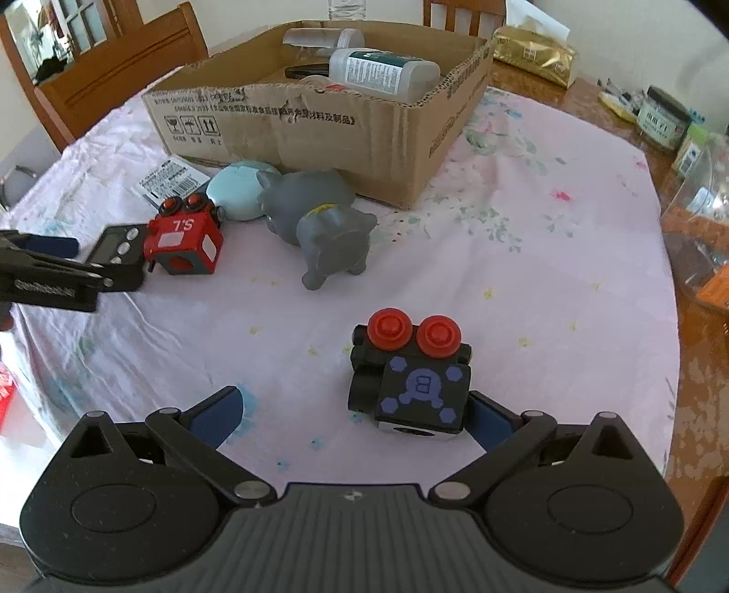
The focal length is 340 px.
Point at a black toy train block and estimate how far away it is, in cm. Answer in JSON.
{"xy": [411, 379], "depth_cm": 12.8}
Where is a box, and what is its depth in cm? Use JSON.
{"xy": [228, 107], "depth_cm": 18.9}
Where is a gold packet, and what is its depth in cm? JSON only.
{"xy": [532, 52], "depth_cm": 32.7}
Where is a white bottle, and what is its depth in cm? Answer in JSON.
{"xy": [386, 75], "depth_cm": 22.4}
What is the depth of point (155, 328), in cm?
17.9
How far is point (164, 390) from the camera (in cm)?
16.0
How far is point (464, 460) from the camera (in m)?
0.135
